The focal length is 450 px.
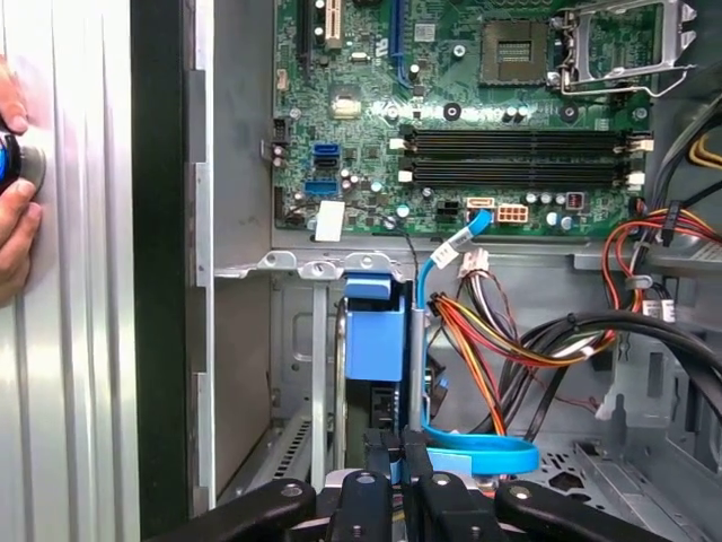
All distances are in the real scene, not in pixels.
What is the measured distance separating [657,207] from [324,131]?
221mm

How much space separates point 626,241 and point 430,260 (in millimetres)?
141

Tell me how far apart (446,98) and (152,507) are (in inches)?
10.97

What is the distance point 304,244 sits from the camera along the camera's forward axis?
322mm

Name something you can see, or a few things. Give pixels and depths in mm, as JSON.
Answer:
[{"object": "disk", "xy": [372, 340], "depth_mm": 169}]

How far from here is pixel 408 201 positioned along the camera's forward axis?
30.3 centimetres

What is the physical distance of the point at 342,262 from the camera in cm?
17.3

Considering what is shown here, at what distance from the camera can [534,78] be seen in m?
0.289

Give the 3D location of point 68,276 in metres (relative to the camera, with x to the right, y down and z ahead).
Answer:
(-0.232, -0.001, 0.351)

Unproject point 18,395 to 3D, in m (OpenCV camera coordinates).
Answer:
(-0.280, 0.097, 0.361)

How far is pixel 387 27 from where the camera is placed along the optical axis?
11.72 inches

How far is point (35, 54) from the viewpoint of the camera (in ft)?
1.107

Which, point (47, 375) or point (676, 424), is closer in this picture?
point (676, 424)

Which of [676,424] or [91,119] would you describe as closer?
[676,424]

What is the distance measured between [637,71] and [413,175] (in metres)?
0.148

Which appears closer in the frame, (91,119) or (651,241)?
(651,241)

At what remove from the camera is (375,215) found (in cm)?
30.6

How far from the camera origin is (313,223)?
303 millimetres
